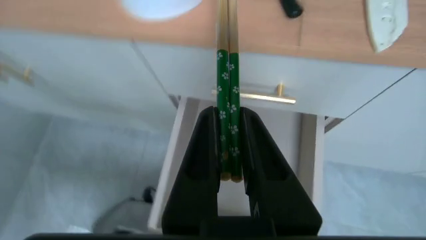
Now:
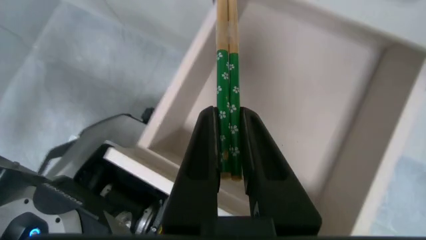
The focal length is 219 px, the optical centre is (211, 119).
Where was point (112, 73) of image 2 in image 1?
[108, 162]
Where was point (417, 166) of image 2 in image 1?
[377, 168]
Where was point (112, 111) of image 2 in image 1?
[115, 197]
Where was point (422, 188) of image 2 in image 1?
[388, 185]
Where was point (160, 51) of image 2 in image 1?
[145, 132]
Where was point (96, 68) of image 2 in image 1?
[93, 162]
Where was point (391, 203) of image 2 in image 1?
[371, 205]
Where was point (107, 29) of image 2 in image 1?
[96, 127]
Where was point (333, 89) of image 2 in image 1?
[280, 137]
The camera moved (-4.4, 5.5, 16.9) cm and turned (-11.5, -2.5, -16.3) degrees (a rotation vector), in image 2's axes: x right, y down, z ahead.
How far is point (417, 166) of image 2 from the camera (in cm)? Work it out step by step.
Same point in image 1: (377, 168)
Lens distortion: small
Corrected for the turn = (377, 168) rotated by (11.5, 2.5, 16.3) degrees = (370, 170)
Shift in x = 370 - 417 = -47 px
Pixels from centre = 370 - 211 = 159 px
Depth = (focal length × move right - pixels from centre × move ahead) / shift = (219 × (-4.4) - 159 × 16.9) / (-47) = (-963.6 - 2687.1) / (-47) = -3650.7 / (-47) = 77.7 cm
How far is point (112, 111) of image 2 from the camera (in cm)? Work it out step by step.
Same point in image 1: (115, 197)
Lens distortion: small
Corrected for the turn = (115, 197) rotated by (11.5, 2.5, 16.3) degrees = (118, 123)
Shift in y = 123 - 111 = 12 px
Pixels from centre = 123 - 119 = 4 px
Depth = (focal length × move down - pixels from centre × move ahead) / shift = (219 × 5.5 - 4 × 16.9) / 12 = (1204.5 - 67.6) / 12 = 1136.9 / 12 = 94.7 cm
